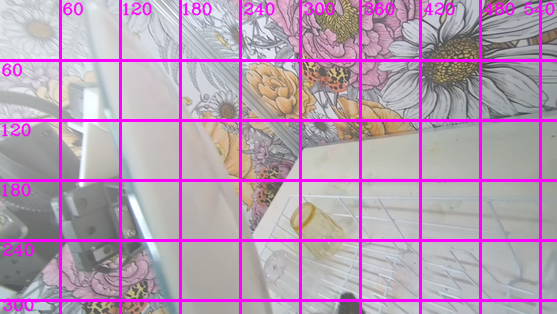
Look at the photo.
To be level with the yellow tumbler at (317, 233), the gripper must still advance 32.2 cm.
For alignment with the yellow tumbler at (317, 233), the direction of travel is right.
